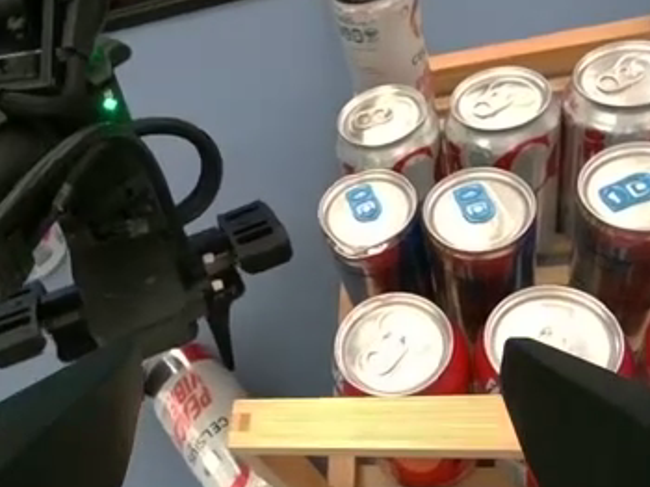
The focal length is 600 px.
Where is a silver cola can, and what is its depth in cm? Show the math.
Location: (390, 131)
Edge pixels: (338, 141), (439, 141)
Size in the image = 439 - 338 = 101 px
Real size ~ 5.9 cm
Distance = focal length * real size / size in the image = 600 * 5.9 / 101 = 35.0 cm
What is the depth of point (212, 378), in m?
0.380
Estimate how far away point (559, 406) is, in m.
0.087
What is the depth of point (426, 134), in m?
0.348
